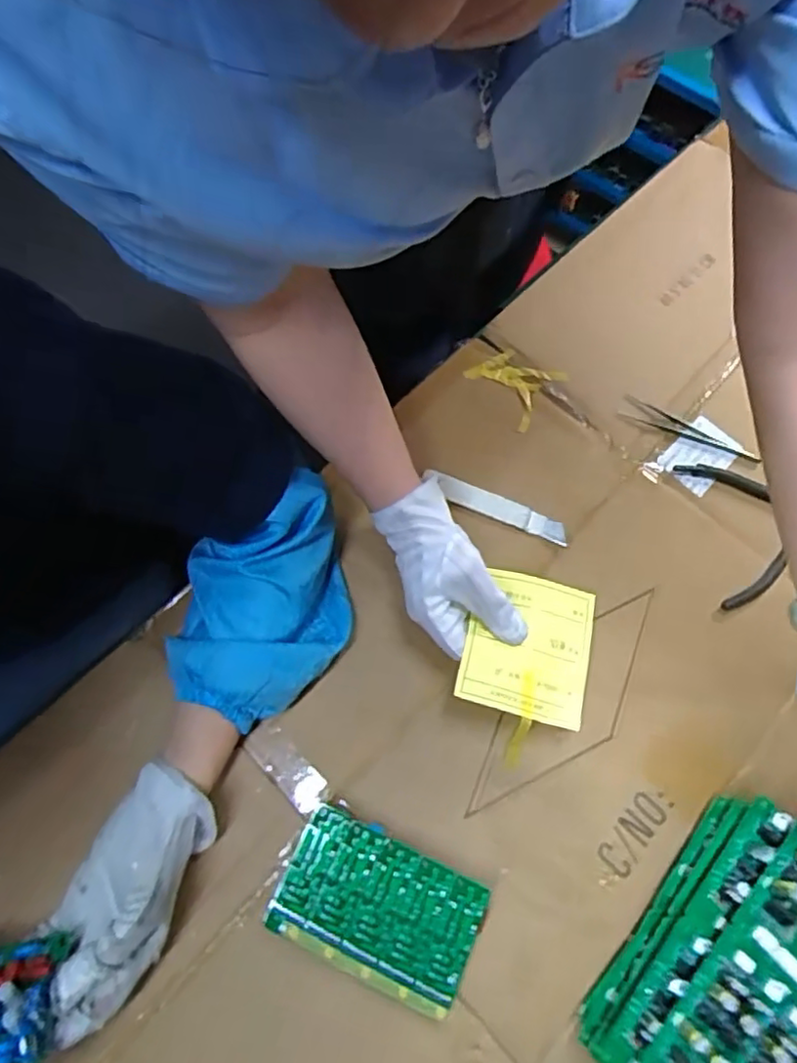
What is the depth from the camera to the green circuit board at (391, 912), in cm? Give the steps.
Opposite edges: (287, 857), (470, 956)
Real span across the line of sight ≈ 14.0 cm
Span in pixels = √((470 − 287)² + (956 − 857)²) = 208 px
Focal length ≈ 630 px
Distance = focal length × real span ÷ span in pixels = 630 × 14.0 ÷ 208 = 42.4 cm
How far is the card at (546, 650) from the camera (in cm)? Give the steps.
Opposite edges: (547, 579), (515, 716)
Real span across the line of sight ≈ 10.6 cm
Span in pixels = √((547 − 515)² + (716 − 579)²) = 141 px
Distance = focal length × real span ÷ span in pixels = 630 × 10.6 ÷ 141 = 47.4 cm
